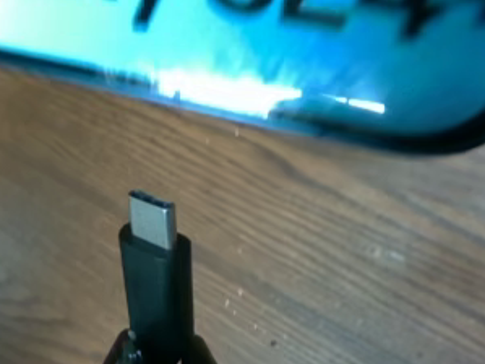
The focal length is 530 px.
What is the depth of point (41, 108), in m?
0.387
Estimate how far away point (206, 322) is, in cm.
30.2
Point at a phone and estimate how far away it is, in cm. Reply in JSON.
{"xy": [333, 7], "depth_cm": 4.2}
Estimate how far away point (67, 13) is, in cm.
5.4
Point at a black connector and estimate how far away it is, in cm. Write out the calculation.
Pixel: (156, 249)
Endpoints: (125, 281), (189, 275)
Apparent size = √((189 − 125)² + (281 − 275)²) = 64 px
Physical size ≈ 1.1 cm
Distance from the camera = focal length × physical size / apparent size = 530 × 1.1 / 64 = 9.1 cm
